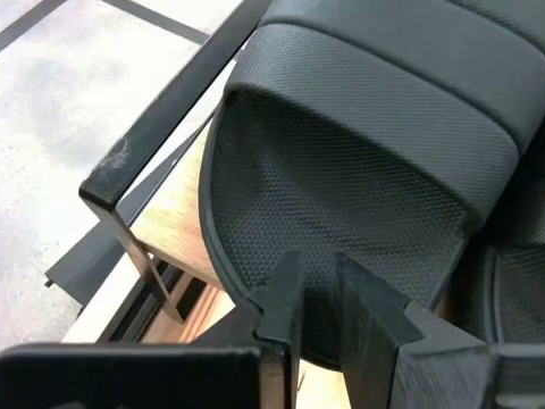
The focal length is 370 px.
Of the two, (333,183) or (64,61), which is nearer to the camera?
(333,183)

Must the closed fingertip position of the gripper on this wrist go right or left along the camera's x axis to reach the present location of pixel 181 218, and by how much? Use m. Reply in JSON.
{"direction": "left", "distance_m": 0.048}

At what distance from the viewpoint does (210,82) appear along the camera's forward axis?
0.124 m

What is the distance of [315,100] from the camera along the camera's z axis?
10.5cm

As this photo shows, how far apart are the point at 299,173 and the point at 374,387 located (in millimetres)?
64

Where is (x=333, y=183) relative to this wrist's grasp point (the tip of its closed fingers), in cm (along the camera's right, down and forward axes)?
(0.3, -2.6, 0.2)

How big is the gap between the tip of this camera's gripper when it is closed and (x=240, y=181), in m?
0.037

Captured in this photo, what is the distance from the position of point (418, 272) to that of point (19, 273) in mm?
1294

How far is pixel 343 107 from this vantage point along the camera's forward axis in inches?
4.11

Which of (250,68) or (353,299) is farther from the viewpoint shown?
(250,68)

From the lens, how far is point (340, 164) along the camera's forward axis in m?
0.110

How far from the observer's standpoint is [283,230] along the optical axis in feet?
0.360

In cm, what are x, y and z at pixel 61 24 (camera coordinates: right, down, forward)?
(-88.9, -76.1, 158.9)

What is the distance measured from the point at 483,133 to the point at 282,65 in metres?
0.061

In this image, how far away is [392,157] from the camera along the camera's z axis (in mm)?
104

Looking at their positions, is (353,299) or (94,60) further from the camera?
(94,60)

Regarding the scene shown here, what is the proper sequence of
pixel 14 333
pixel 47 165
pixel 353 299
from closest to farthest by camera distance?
pixel 353 299 < pixel 14 333 < pixel 47 165

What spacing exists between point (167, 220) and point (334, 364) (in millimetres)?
75

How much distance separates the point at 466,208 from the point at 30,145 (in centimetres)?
151.8

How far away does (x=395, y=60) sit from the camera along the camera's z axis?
105 millimetres

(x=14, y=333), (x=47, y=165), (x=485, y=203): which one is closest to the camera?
(x=485, y=203)

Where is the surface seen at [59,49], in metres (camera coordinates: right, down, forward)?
(-0.861, -0.628, 1.523)

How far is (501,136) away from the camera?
0.101 metres

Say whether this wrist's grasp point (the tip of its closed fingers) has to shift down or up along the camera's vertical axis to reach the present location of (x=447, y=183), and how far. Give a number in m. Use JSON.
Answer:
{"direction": "up", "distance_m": 0.026}

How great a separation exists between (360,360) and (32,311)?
1243mm

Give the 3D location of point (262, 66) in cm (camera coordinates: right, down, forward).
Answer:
(-0.3, -4.1, 10.9)

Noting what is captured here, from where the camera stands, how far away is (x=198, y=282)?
0.273 meters
